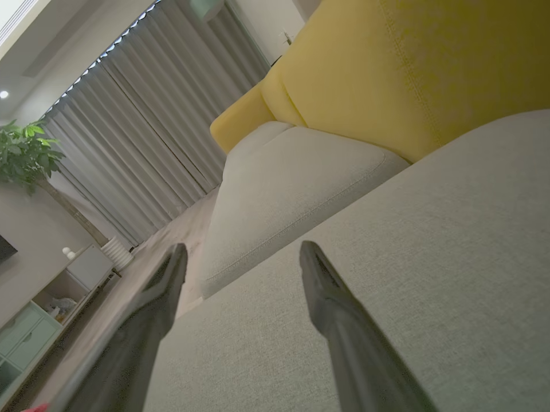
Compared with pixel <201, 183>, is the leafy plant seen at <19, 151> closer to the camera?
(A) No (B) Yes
B

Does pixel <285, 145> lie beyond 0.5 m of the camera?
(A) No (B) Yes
B

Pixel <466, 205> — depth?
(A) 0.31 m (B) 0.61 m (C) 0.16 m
A

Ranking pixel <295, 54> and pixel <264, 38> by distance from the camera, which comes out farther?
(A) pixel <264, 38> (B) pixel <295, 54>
A

